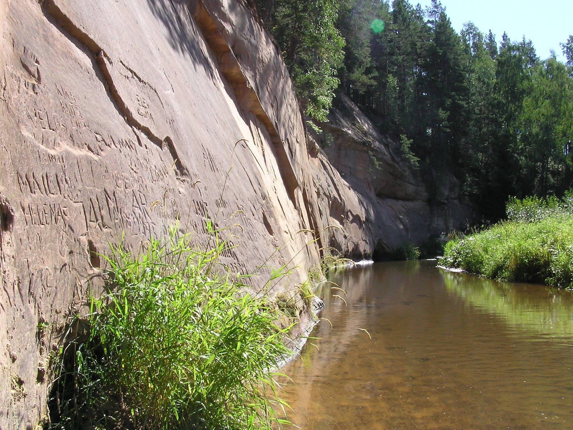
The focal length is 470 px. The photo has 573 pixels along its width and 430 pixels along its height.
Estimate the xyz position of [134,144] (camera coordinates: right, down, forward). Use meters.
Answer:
(-1.31, -0.60, 4.07)

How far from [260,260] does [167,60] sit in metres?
2.78

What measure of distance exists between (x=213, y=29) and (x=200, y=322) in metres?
7.81

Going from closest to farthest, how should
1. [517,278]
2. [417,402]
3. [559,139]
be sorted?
1. [417,402]
2. [517,278]
3. [559,139]

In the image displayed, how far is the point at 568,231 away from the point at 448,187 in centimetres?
2179

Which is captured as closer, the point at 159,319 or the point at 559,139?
the point at 159,319

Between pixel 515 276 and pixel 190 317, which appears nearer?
pixel 190 317

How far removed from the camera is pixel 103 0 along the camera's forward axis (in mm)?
4590

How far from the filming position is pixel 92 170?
10.8 feet

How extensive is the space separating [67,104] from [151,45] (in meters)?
2.61

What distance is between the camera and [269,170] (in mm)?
9625

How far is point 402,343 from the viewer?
616 centimetres

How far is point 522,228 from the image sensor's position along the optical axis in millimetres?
15672

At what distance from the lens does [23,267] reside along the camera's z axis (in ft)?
7.97

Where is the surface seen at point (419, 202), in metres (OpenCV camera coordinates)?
(9.02, -0.88, 32.25)

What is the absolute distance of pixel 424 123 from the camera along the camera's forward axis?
35407 millimetres

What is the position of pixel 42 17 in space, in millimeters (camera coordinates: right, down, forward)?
(-1728, -1401, 3363)

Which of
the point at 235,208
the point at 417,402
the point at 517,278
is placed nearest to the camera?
the point at 417,402

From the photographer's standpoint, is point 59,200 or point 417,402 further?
point 417,402

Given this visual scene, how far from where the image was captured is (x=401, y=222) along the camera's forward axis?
2983cm

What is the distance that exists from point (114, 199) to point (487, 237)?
15863 mm

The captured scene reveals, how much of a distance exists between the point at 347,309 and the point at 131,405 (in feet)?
20.9

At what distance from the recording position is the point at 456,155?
36.5 metres
